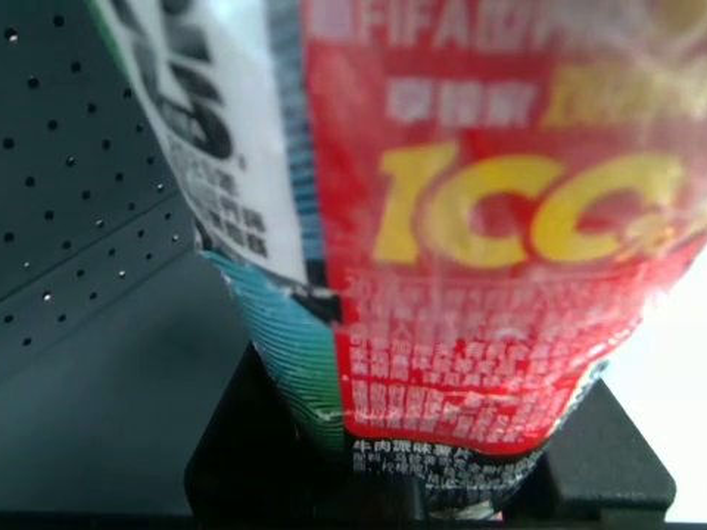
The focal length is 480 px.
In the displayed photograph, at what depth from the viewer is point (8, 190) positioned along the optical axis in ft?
0.869

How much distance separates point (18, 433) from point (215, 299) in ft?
0.484

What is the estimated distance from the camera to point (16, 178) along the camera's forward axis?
0.875ft

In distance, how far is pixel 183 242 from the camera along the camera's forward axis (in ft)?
1.286

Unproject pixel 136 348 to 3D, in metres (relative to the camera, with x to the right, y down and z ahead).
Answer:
(-0.152, 0.058, 0.337)

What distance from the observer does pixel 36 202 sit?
0.920 ft

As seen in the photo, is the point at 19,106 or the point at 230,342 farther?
the point at 230,342

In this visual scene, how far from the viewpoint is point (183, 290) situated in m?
0.374

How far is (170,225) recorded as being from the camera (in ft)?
1.226

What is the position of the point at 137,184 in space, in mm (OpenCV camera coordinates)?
(-148, -55, 333)

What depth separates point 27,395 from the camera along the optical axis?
1.004 ft

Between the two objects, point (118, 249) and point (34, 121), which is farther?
point (118, 249)

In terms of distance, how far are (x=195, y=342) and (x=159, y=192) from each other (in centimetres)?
11.3

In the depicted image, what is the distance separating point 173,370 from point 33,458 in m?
0.091

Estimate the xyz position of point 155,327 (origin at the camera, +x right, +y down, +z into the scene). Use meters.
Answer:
(-0.143, 0.045, 0.350)

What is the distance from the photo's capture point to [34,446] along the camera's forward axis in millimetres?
285

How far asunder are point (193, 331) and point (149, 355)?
33mm

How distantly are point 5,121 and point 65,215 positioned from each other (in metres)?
0.066

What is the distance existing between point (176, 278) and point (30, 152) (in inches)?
5.57

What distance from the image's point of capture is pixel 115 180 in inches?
12.50

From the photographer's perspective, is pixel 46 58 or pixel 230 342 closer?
pixel 46 58
